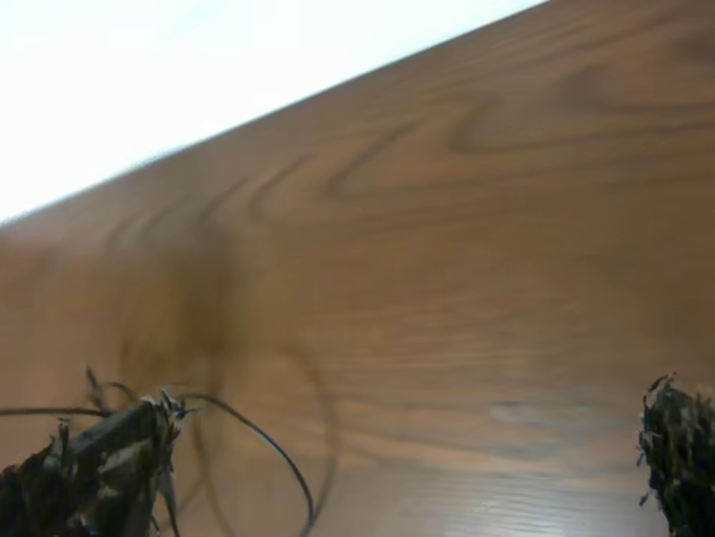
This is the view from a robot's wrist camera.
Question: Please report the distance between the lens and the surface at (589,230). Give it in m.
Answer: 0.322 m

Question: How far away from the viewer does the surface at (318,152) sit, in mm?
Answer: 483 mm

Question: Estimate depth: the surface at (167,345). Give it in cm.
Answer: 59.0 cm

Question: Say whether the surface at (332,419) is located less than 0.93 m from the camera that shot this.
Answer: yep

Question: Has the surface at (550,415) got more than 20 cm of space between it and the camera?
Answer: yep

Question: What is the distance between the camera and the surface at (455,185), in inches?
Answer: 15.3 in

